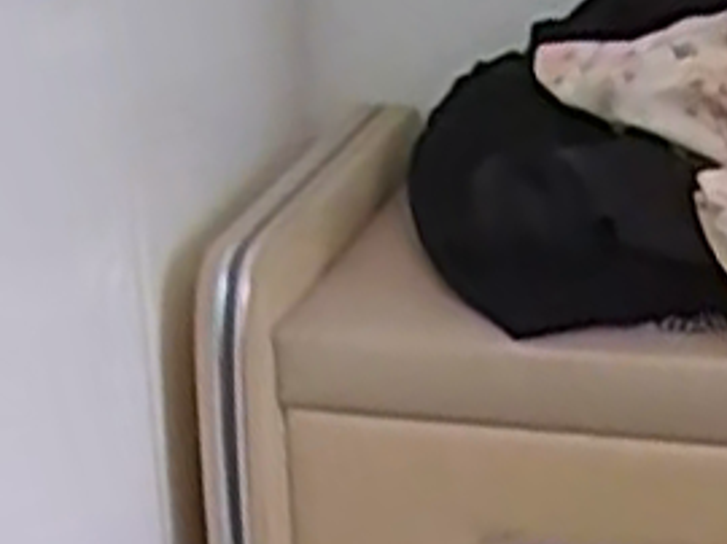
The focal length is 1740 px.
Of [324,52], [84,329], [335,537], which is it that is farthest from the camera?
[335,537]

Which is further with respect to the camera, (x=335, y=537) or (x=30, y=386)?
(x=335, y=537)

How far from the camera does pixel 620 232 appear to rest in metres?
1.033

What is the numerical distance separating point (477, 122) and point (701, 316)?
206mm

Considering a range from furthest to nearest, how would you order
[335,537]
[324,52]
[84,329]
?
[335,537]
[324,52]
[84,329]

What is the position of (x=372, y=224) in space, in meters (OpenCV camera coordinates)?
(0.006, -0.028, 1.026)

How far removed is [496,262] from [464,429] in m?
0.131

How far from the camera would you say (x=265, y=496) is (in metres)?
0.997

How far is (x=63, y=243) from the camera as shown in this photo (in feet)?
2.512

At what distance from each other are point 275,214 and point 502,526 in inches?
11.25

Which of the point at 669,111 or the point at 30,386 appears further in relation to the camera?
the point at 669,111

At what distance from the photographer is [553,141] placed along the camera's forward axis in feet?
3.242

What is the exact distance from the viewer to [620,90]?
0.969 meters

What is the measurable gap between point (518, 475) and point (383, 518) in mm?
92

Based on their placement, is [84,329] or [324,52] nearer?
[84,329]

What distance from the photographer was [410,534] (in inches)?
44.65

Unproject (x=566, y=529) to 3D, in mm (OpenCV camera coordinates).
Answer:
(132, 167, 1133)

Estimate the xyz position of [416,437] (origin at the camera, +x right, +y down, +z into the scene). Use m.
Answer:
(0.034, 0.106, 1.119)

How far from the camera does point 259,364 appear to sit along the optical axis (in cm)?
97.4

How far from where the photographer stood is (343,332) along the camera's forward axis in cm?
106.3

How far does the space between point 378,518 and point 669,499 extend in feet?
0.616

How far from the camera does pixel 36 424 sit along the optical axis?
2.943ft

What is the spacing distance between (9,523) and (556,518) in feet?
1.178
